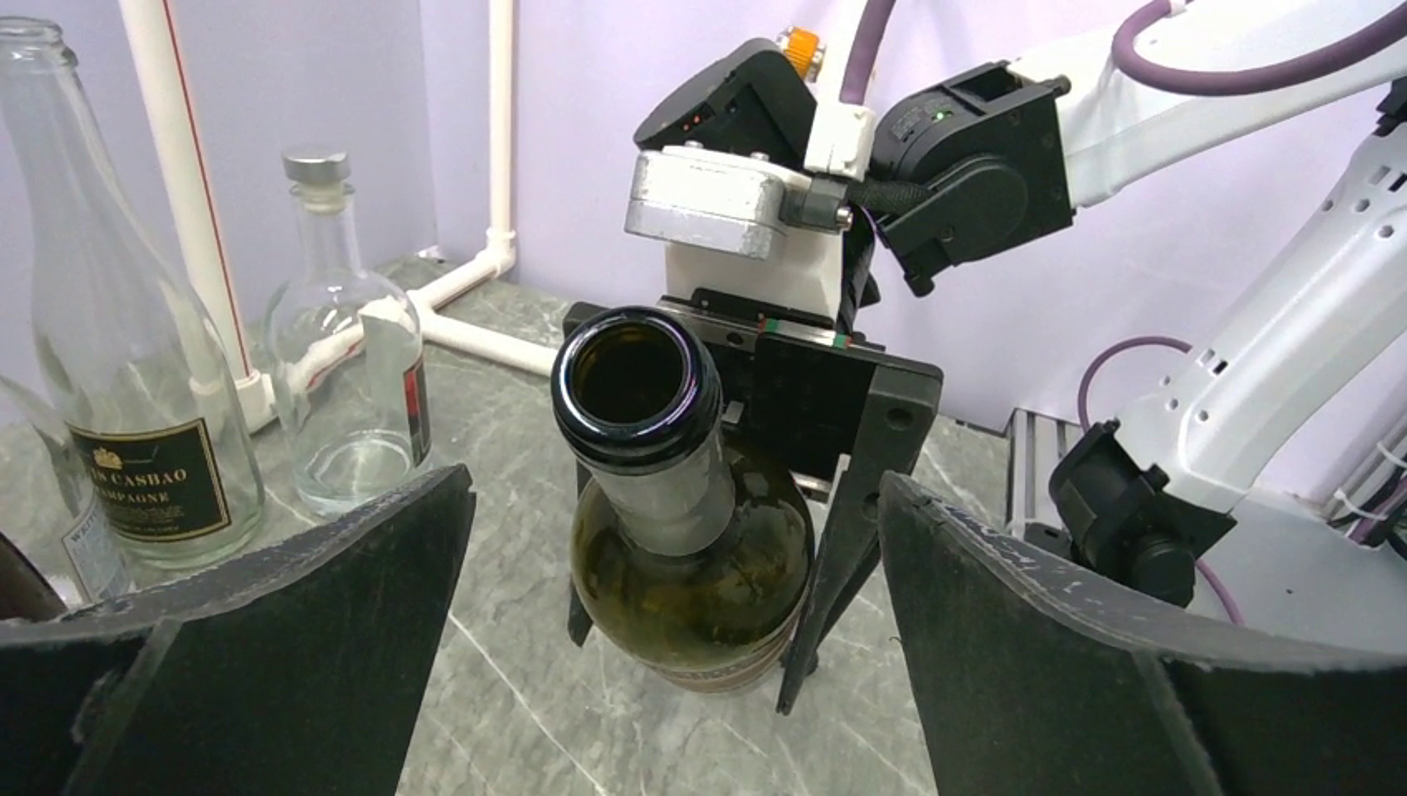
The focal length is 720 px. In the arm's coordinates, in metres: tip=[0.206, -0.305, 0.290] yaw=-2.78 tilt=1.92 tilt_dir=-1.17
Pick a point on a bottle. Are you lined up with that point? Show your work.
Bottle: pixel (691, 526)
Where the gripper would land if lowered vertically: (672, 486)
Offset right in the image ~ 0.005 m
Offset up in the image ~ 0.005 m (as if seen from straight overhead; perspective puts the point's pixel below the landing spot)
Image right, in the arm's axes = (cos(yaw), sin(yaw)) = (cos(-2.78), sin(-2.78)) = (-0.935, -0.354)
Image up, in the arm's axes = (-sin(yaw), cos(yaw)) = (0.354, -0.935)
Move = offset right * image right + offset up * image up = 0.005 * (-0.935, -0.354) + 0.005 * (0.354, -0.935) = (-0.003, -0.006) m
Goal = tip + move = (0.206, -0.305) + (-0.003, -0.006) = (0.203, -0.311) m
Distance to move = sqrt((-0.003)**2 + (-0.006)**2) = 0.007 m
Lined up (within 0.02 m)? 0.007 < 0.02, so yes
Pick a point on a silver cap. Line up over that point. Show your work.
Silver cap: pixel (314, 165)
Where the gripper would land if lowered vertically: (672, 486)
Offset right in the image ~ -0.204 m
Offset up in the image ~ 0.274 m
Image right, in the arm's axes = (cos(yaw), sin(yaw)) = (cos(-2.78), sin(-2.78)) = (-0.935, -0.354)
Image up, in the arm's axes = (-sin(yaw), cos(yaw)) = (0.354, -0.935)
Move = offset right * image right + offset up * image up = -0.204 * (-0.935, -0.354) + 0.274 * (0.354, -0.935) = (0.288, -0.184) m
Goal = tip + move = (0.206, -0.305) + (0.288, -0.184) = (0.494, -0.489) m
Distance to move = sqrt(0.288**2 + (-0.184)**2) = 0.342 m
Lined up already (within 0.02 m)? 0.342 >= 0.02, so no
